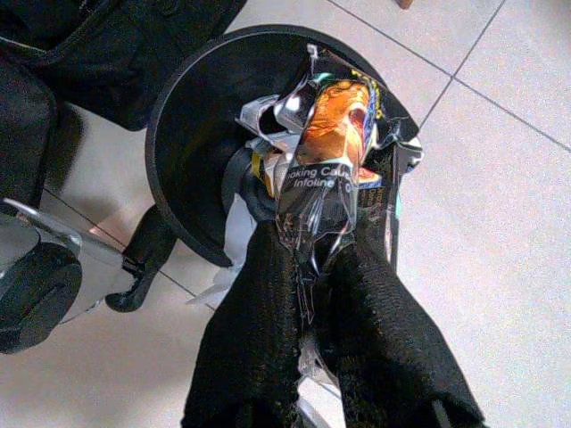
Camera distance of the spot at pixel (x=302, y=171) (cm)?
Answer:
9.1 centimetres
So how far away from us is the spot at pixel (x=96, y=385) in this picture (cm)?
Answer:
55.4 centimetres
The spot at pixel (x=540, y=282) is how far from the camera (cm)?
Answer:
57.6 centimetres
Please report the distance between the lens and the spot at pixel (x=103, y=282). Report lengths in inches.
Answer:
15.2 inches
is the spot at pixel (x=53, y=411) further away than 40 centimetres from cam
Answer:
yes
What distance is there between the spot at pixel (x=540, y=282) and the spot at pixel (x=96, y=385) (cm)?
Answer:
72.8 centimetres
